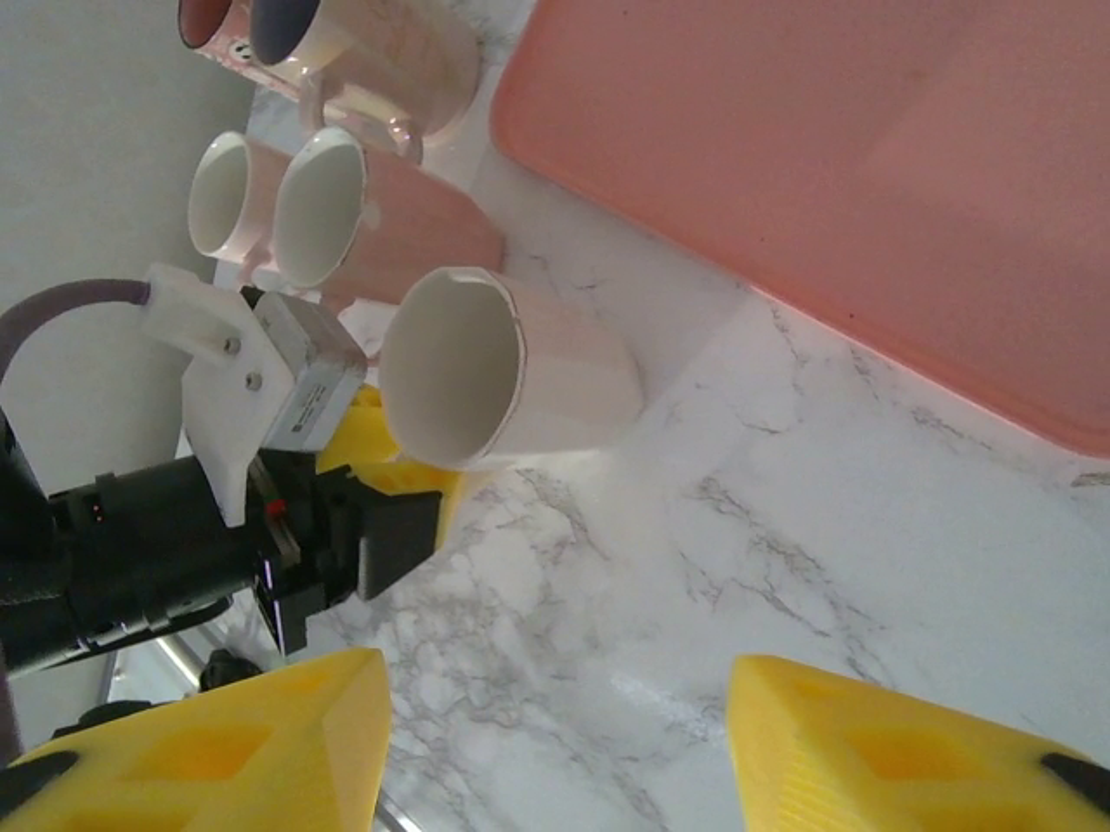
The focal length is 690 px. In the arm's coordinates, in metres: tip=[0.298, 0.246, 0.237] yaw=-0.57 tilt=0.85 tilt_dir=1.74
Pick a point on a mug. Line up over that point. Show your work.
Mug: pixel (498, 377)
Going straight down, the gripper lands at: (903, 585)
Gap right in the image: about -0.158 m
Gap up in the image: about 0.094 m
Image right, in the arm's axes = (cos(yaw), sin(yaw)) = (cos(-0.57), sin(-0.57)) = (0.842, -0.540)
Image up, in the arm's axes = (-sin(yaw), cos(yaw)) = (0.540, 0.842)
Move = gap right * image right + gap up * image up = -0.158 * (0.842, -0.540) + 0.094 * (0.540, 0.842) = (-0.082, 0.164) m
New position = tip + move = (0.298, 0.246) + (-0.082, 0.164) = (0.216, 0.410) m
Distance to move = sqrt((-0.082)^2 + 0.164^2) = 0.183 m
Already lined up (within 0.02 m)? 0.183 >= 0.02, so no
